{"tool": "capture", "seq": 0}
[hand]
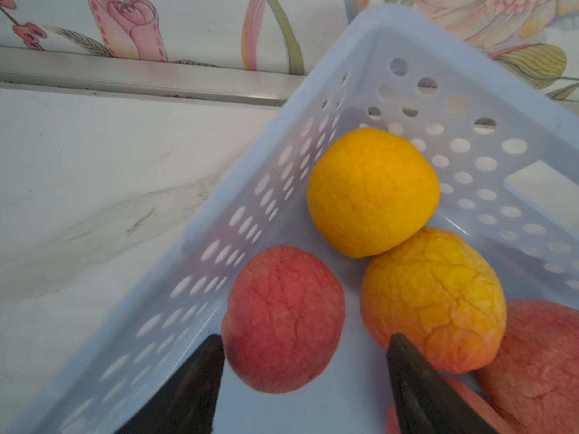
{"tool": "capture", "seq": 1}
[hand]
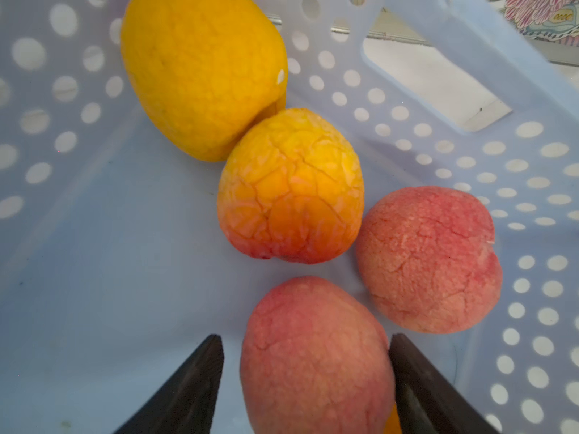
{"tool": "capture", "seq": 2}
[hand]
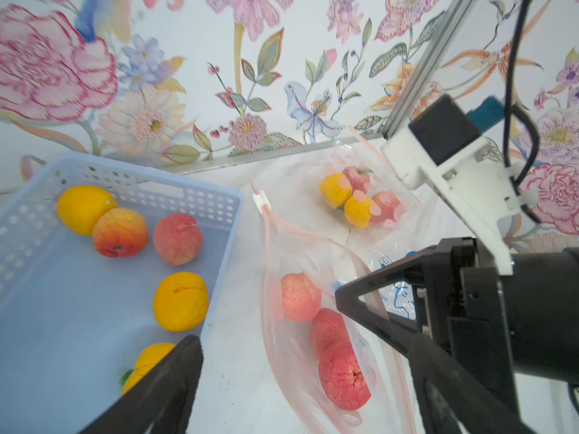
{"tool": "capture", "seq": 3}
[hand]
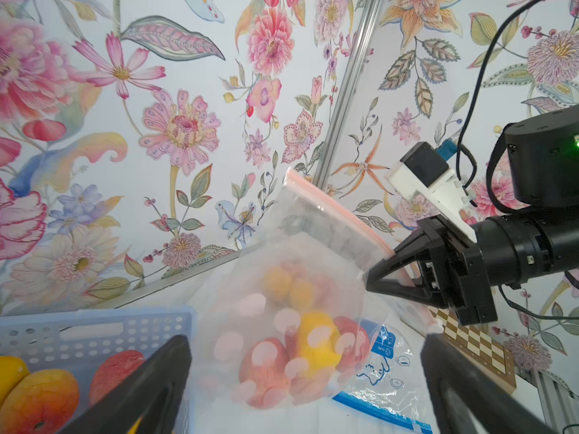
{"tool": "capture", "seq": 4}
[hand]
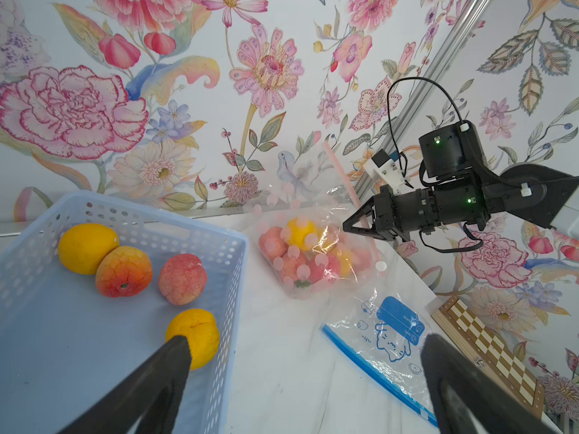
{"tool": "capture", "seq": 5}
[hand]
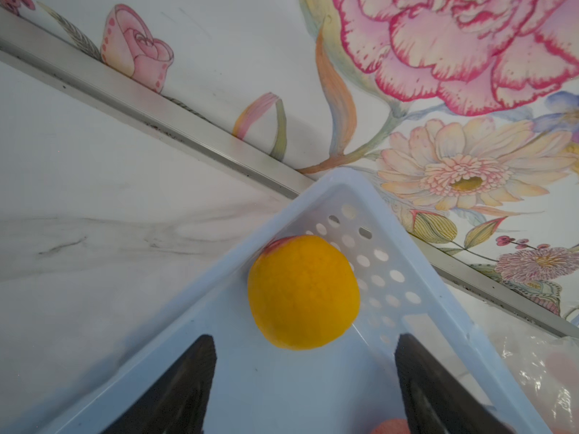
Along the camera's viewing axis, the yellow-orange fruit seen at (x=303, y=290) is 119 mm out.
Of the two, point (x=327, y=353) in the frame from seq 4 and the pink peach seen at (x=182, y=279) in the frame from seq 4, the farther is point (x=327, y=353) in the frame from seq 4.
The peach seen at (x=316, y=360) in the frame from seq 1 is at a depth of 79 mm.
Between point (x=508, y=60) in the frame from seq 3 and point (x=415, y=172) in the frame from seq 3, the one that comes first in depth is point (x=415, y=172) in the frame from seq 3.
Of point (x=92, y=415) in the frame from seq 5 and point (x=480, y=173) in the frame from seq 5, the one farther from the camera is point (x=480, y=173) in the frame from seq 5.
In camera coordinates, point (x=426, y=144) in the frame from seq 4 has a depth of 311 mm.
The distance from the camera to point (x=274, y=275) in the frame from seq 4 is 492 mm.
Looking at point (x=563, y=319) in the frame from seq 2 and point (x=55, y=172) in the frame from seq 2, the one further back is point (x=55, y=172) in the frame from seq 2.
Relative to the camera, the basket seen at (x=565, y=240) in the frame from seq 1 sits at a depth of 124 mm.
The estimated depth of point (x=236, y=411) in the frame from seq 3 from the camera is 360 mm.
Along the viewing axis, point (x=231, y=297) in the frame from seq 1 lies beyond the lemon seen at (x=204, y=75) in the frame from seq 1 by 43 mm.
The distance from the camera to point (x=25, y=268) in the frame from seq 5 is 131 mm.
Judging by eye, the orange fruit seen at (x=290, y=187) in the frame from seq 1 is 80 mm from the camera.
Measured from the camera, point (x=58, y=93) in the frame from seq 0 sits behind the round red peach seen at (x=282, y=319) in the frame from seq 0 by 88 mm.
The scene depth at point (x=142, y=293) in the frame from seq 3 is 516 mm.
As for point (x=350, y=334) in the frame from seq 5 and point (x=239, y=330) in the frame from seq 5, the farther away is point (x=350, y=334) in the frame from seq 5.
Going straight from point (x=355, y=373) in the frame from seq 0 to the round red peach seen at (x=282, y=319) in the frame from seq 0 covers 75 mm.
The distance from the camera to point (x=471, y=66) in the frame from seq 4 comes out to 610 mm.
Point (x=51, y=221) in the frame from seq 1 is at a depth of 111 mm.
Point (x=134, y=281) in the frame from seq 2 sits 354 mm from the camera.
